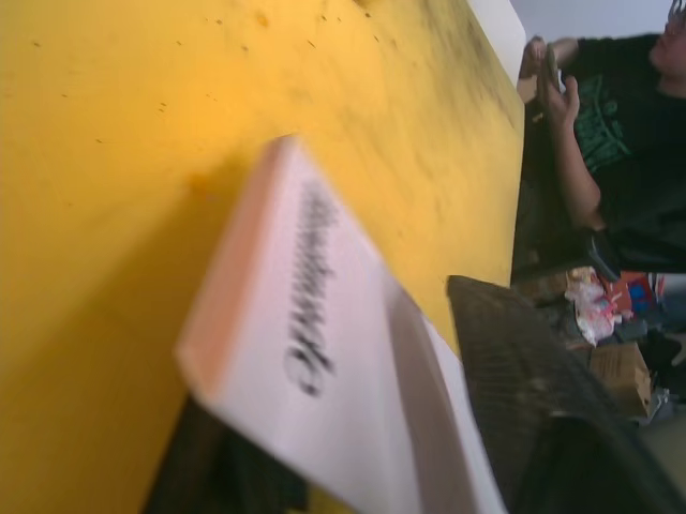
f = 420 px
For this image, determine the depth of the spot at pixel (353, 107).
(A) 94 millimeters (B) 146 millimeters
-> B
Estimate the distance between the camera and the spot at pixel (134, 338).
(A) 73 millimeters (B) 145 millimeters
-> A
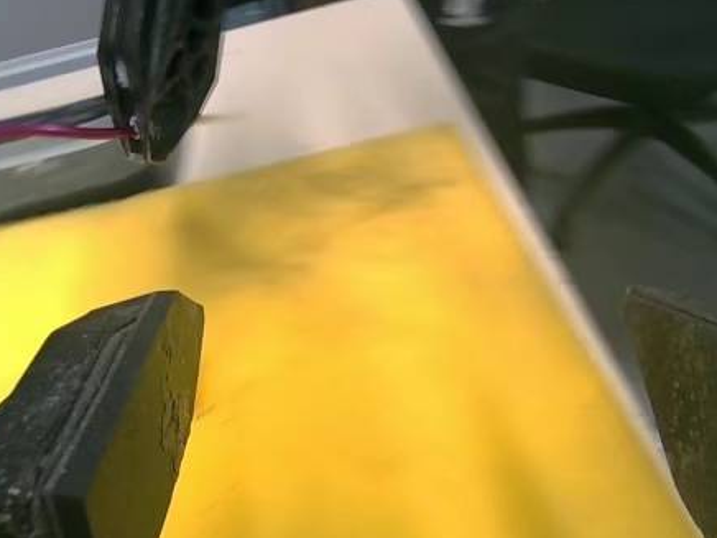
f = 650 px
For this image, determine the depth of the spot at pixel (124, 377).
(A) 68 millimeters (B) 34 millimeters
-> A
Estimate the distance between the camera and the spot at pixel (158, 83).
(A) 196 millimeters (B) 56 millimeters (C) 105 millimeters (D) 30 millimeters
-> A
